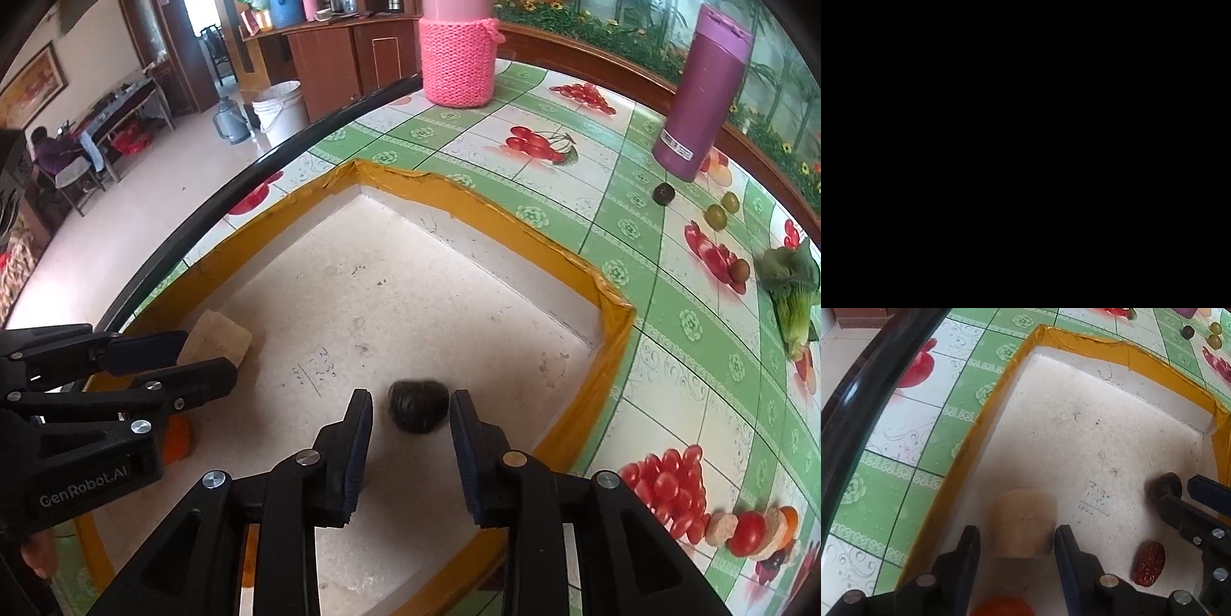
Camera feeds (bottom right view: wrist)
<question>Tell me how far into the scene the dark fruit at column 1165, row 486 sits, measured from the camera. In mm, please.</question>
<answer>149 mm.</answer>
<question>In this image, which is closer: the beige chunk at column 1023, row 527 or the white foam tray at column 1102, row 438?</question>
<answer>The beige chunk.</answer>
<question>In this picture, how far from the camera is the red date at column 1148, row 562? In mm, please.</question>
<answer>131 mm.</answer>
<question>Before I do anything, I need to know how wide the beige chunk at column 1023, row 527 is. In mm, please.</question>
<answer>31 mm.</answer>
